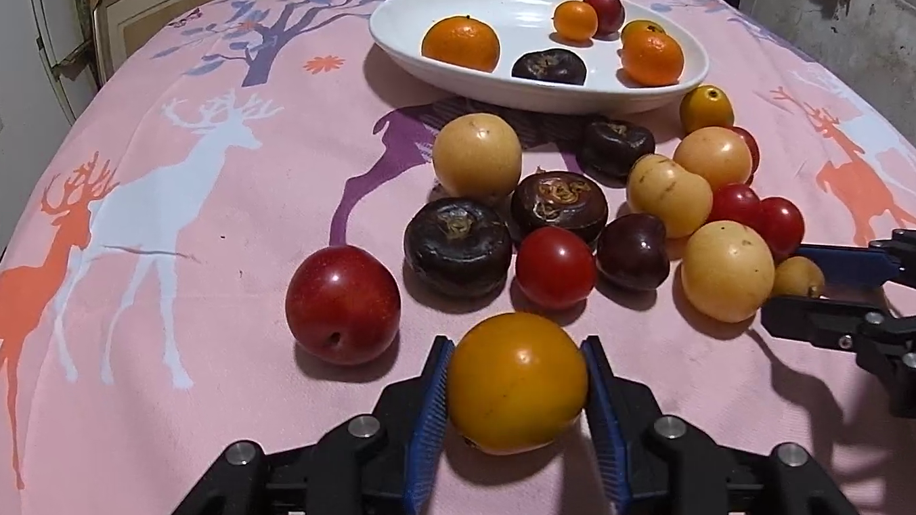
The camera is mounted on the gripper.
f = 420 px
Prompt: Considering only the red tomato at pixel (555, 267) and the orange-yellow fruit at pixel (517, 390), is the red tomato at pixel (555, 267) in the background or the foreground?
Response: the background

Prompt: Suppose a laser rangefinder on the camera measures both. Which reflection returns sooner, the orange-yellow fruit at pixel (517, 390) or the red tomato at pixel (555, 267)?
Response: the orange-yellow fruit

